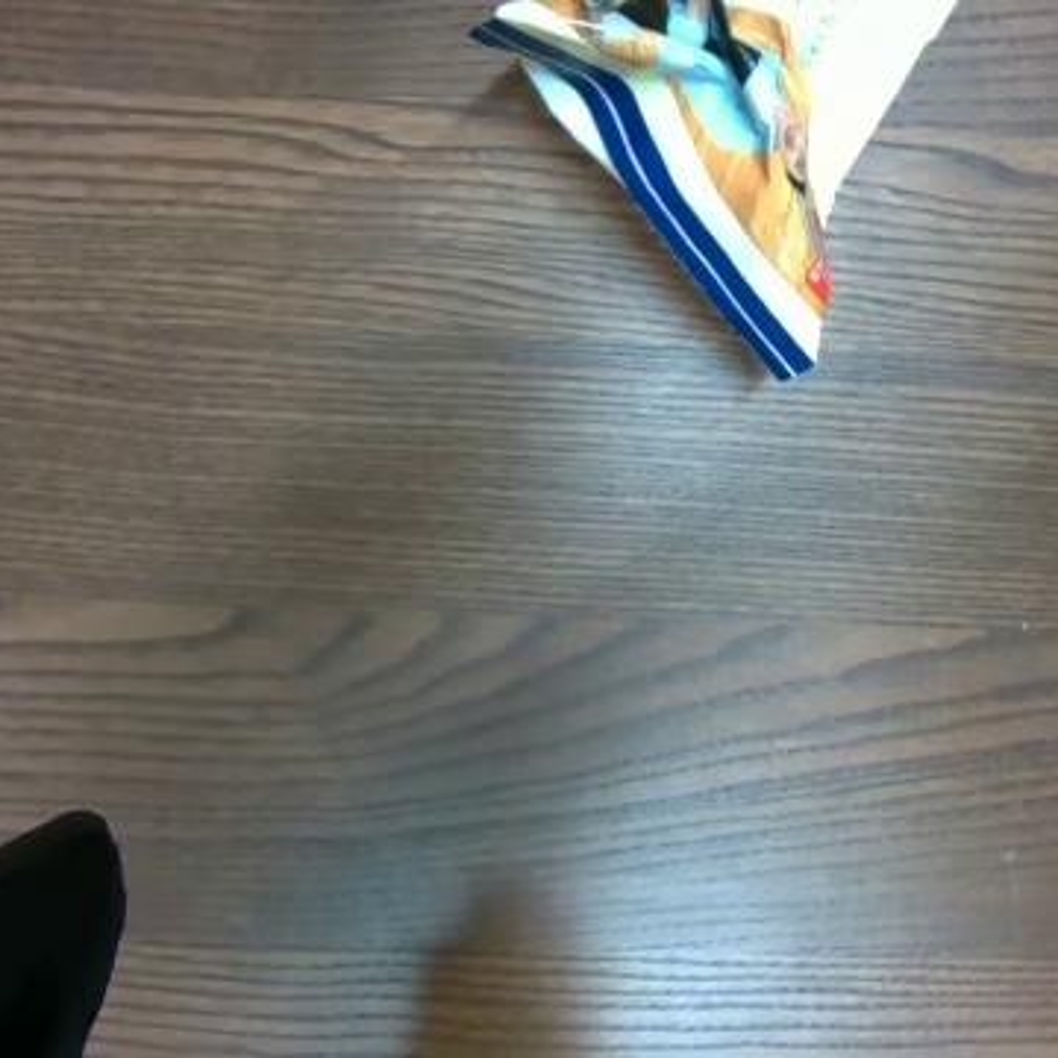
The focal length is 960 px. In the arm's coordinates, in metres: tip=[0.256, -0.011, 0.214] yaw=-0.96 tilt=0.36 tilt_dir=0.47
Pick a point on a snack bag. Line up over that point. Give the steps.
Snack bag: at (721, 98)
Where the gripper would land: (563, 566)
Error right in the image ≈ 0.038 m
Error up in the image ≈ 0.130 m
Image right, in the arm's axes = (cos(yaw), sin(yaw)) = (cos(-0.96), sin(-0.96)) = (0.574, -0.819)
Image up, in the arm's axes = (-sin(yaw), cos(yaw)) = (0.819, 0.574)
Move = error right · image right + error up · image up = 0.038 · (0.574, -0.819) + 0.130 · (0.819, 0.574) = (0.128, 0.043) m
Target = tip + move = (0.256, -0.011) + (0.128, 0.043) = (0.384, 0.032) m
Length of the move = √(0.128² + 0.043²) = 0.135 m
Lined up to begin with (within 0.02 m)? 0.135 ≥ 0.02, so no
